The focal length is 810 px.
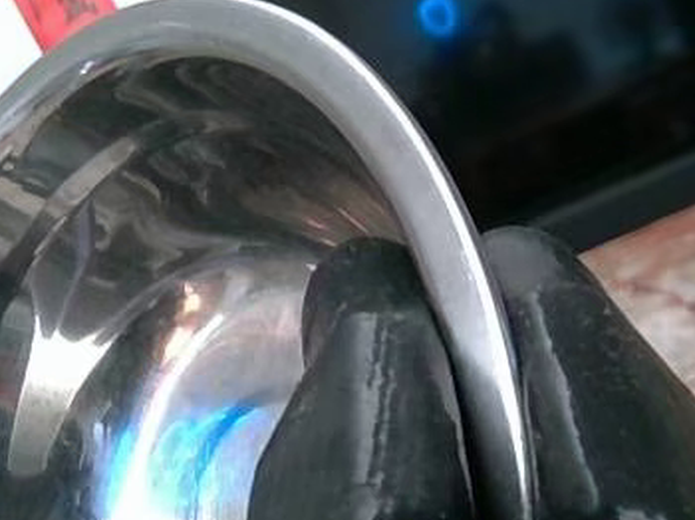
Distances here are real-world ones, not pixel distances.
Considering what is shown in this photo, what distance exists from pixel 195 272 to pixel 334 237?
0.037 metres

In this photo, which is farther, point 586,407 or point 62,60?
point 62,60

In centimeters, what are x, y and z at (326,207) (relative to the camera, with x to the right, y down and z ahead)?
(-0.4, -0.8, 12.3)

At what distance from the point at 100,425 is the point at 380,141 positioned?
0.106 metres

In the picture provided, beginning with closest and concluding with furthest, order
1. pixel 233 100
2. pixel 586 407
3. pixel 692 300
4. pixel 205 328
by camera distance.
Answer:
pixel 586 407
pixel 233 100
pixel 205 328
pixel 692 300

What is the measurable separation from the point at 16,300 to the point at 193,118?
60 millimetres

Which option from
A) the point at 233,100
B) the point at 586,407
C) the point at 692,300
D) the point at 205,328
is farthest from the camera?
the point at 692,300

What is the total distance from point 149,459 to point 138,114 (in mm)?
67

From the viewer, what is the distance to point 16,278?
0.156 metres

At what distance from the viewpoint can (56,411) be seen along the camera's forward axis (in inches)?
6.29

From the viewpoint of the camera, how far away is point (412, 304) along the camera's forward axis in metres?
0.070

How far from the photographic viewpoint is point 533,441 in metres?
0.061

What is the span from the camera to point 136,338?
15.7 cm

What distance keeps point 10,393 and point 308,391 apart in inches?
4.59

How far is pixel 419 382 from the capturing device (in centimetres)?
6.1

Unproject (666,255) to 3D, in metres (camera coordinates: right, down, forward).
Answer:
(0.282, -0.004, 0.691)

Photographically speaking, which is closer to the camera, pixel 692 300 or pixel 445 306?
pixel 445 306

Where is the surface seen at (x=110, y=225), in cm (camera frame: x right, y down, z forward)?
(-4.5, -0.6, 15.0)

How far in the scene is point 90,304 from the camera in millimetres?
158

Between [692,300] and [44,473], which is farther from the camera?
[692,300]

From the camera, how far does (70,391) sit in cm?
16.0

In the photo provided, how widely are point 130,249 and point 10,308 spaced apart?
0.092 feet

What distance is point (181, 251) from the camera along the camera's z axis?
15.0cm
